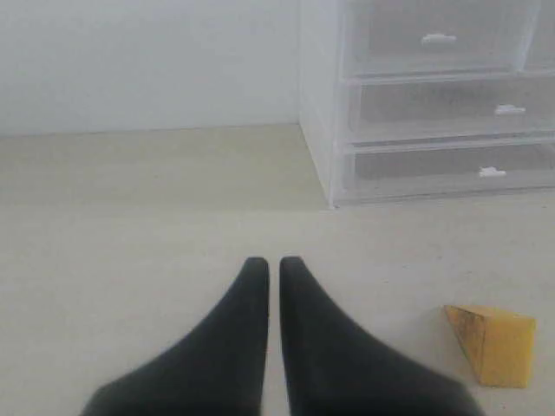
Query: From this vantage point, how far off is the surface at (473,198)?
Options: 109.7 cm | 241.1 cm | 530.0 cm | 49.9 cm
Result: 49.9 cm
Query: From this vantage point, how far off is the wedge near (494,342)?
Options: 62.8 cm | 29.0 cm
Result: 29.0 cm
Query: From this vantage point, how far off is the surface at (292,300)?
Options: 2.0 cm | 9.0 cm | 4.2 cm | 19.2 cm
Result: 9.0 cm
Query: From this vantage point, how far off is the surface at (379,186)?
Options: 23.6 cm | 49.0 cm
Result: 49.0 cm
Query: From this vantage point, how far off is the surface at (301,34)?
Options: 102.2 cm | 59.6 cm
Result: 59.6 cm
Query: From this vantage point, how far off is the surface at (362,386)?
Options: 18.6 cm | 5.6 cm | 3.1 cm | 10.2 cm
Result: 5.6 cm
